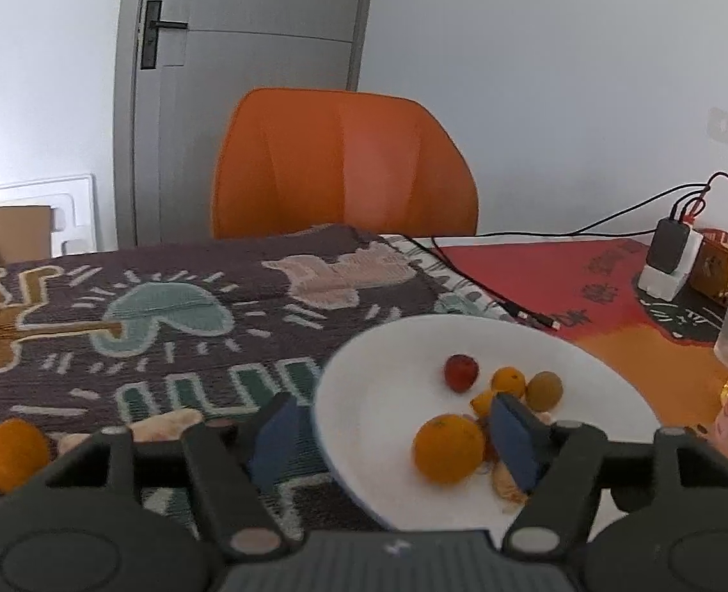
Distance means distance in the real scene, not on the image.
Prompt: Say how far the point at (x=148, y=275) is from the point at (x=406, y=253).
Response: Somewhere around 27.4 centimetres.

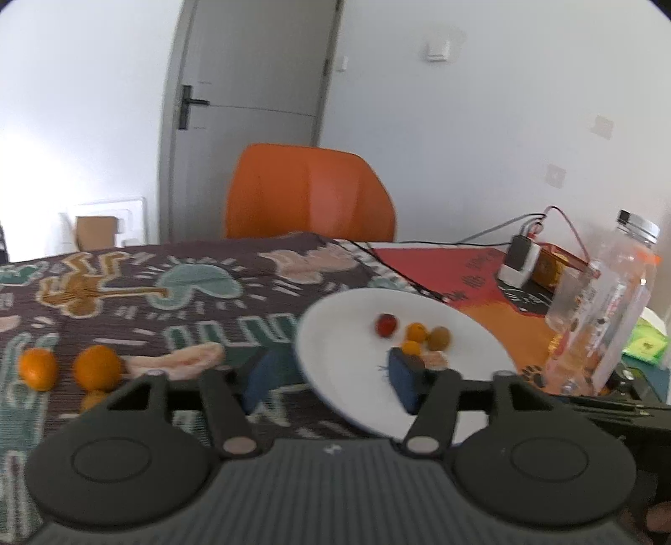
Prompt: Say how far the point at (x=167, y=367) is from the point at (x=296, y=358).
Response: Somewhere around 11.5 centimetres.

